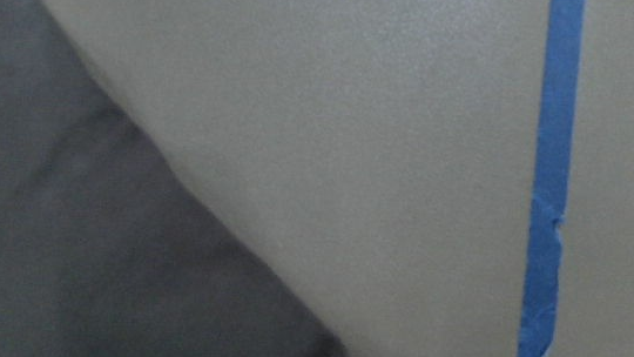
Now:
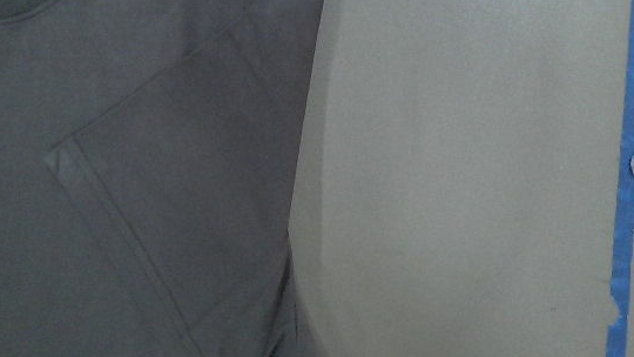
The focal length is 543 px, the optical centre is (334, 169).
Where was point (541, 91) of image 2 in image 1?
[378, 226]
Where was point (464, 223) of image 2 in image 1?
out of view
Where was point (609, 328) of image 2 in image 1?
out of view
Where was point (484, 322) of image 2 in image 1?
out of view
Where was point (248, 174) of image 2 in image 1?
out of view
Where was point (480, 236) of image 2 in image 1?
out of view
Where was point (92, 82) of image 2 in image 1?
out of view
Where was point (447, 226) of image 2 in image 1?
out of view
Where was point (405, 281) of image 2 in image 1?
out of view
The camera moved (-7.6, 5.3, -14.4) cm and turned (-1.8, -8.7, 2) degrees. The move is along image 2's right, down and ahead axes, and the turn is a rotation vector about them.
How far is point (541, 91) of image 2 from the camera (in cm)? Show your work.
In image 1: (378, 226)
Lens distortion: small
Corrected for the turn = (378, 226) rotated by (1.8, 8.7, -2) degrees = (464, 207)
Shift in y = 207 - 91 = 116 px
Pixels from centre = 207 - 169 = 38 px
Depth = (focal length × move down - pixels from centre × move ahead) / shift = (543 × 5.3 - 38 × (-14.4)) / 116 = (2877.9 - (-547.2)) / 116 = 3425.1 / 116 = 29.5 cm
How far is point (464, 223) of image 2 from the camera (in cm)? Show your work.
In image 1: out of view, so can't triangulate
Depth by eye ≈ 29.9 cm
